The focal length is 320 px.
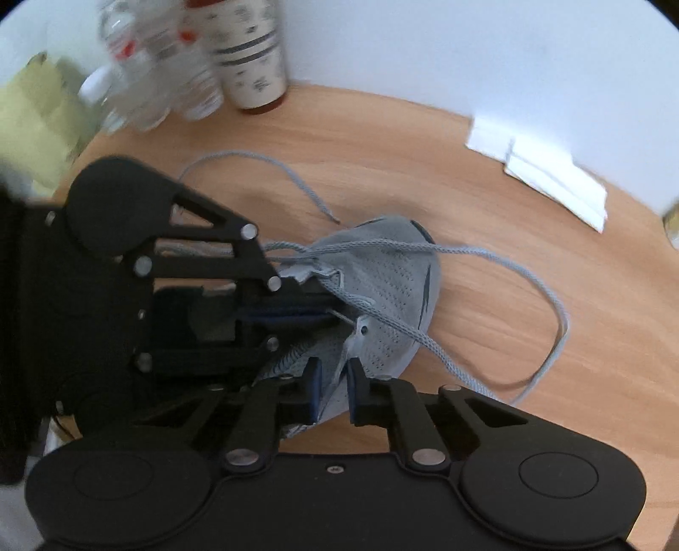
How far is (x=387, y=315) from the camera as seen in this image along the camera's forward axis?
0.19 meters

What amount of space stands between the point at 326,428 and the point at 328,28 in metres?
0.39

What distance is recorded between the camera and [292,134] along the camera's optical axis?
313 mm

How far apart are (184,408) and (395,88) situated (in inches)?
14.52

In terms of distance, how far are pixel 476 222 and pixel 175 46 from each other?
365 millimetres

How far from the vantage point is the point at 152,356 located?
0.12 metres

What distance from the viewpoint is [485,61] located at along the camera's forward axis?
221mm

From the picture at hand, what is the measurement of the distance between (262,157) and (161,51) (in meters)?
0.18

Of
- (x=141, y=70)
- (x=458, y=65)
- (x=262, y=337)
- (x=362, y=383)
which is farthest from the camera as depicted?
(x=141, y=70)

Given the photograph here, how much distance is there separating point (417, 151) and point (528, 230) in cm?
13.4

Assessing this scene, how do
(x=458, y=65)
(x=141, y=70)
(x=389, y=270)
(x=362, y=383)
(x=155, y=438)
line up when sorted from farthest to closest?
(x=141, y=70), (x=458, y=65), (x=389, y=270), (x=362, y=383), (x=155, y=438)

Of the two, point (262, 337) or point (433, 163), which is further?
point (433, 163)

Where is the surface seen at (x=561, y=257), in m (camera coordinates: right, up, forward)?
(0.207, 0.034, 0.240)

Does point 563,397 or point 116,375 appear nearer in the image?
point 116,375

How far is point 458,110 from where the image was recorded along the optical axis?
0.30m

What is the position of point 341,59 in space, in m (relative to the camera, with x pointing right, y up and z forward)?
(0.003, 0.267, 0.289)

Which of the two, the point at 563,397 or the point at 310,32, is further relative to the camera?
the point at 310,32

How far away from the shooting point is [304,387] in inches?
3.75

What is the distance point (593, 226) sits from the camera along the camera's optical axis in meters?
0.24

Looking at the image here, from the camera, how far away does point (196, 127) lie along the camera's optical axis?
0.34 meters

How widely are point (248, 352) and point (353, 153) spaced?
0.23 m

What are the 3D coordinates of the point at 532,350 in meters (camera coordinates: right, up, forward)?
(0.157, -0.046, 0.219)

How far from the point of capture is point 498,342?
0.738 ft
